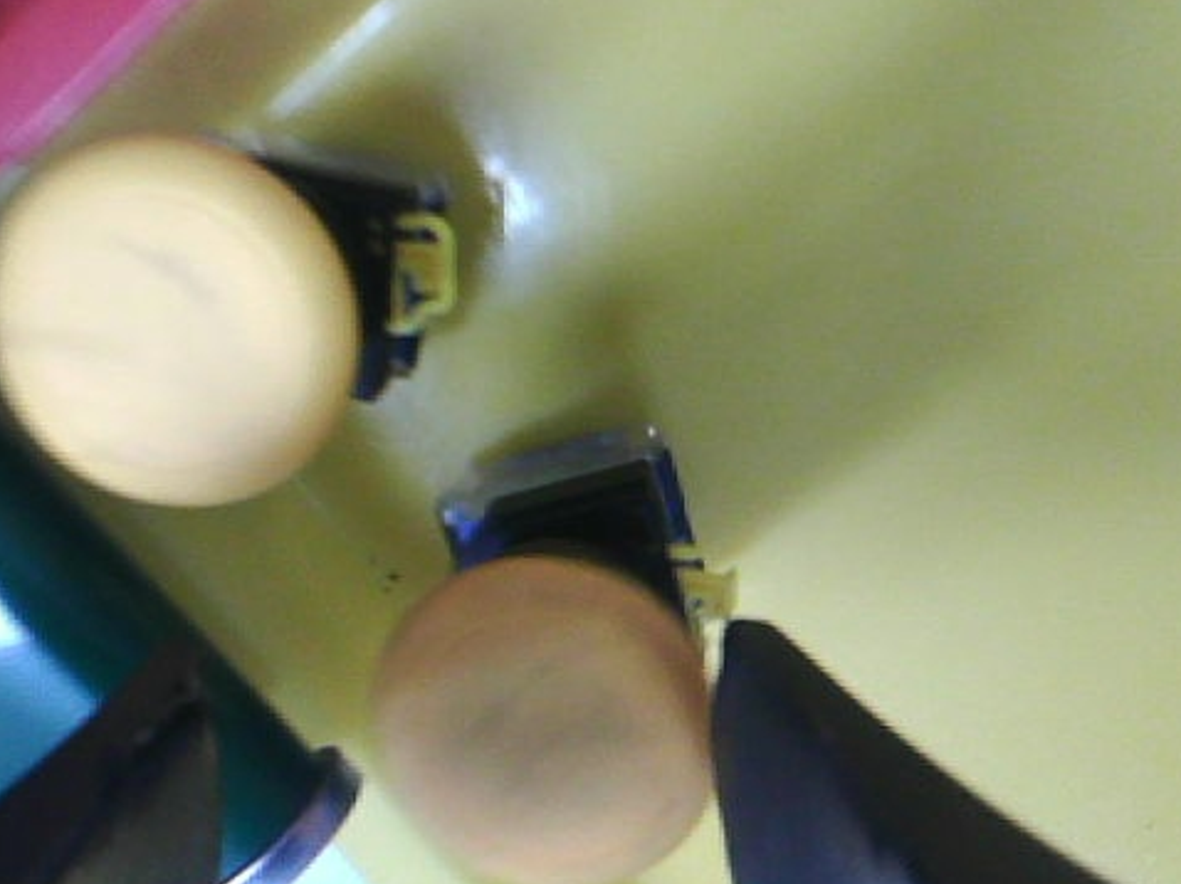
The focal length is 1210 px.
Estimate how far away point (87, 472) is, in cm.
13.3
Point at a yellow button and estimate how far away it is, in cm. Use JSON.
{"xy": [171, 322], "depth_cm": 12.6}
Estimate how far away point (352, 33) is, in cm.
18.9
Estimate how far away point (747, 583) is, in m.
0.205
